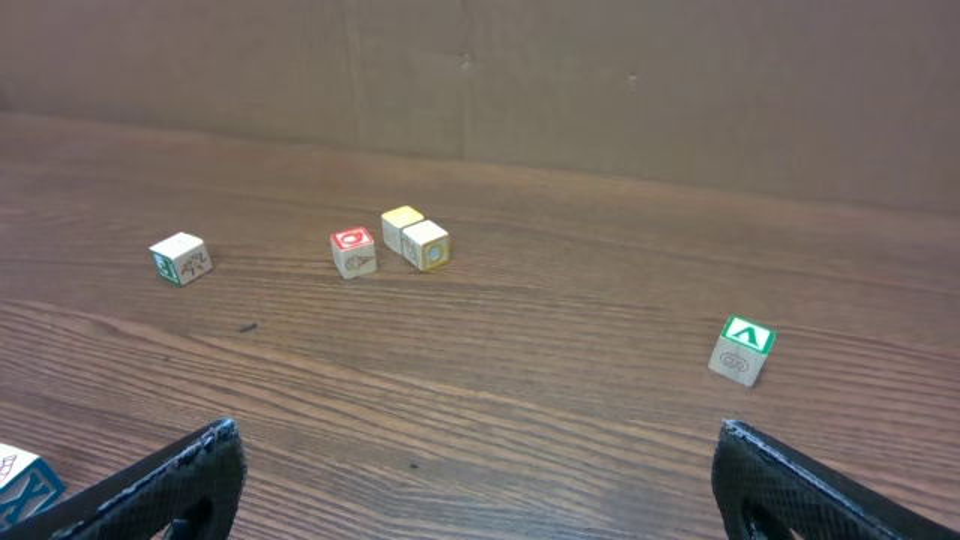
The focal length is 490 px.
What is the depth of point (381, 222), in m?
0.447
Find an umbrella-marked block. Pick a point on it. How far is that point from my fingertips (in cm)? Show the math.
Where the fingertips would meet: at (474, 446), depth: about 9.5 cm
Umbrella-marked block: at (744, 342), depth: about 30.7 cm
Forward = object depth - fingertip depth = 30.7 - 9.5 = 21.2 cm
Right of the fingertips: about 17.1 cm
Down from the fingertips: about 1.3 cm
Distance = sqrt(forward^2 + right^2 + down^2) = sqrt(21.2^2 + 17.1^2 + 1.3^2) = 27.3 cm
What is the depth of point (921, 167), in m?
0.499
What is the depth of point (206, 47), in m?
0.643
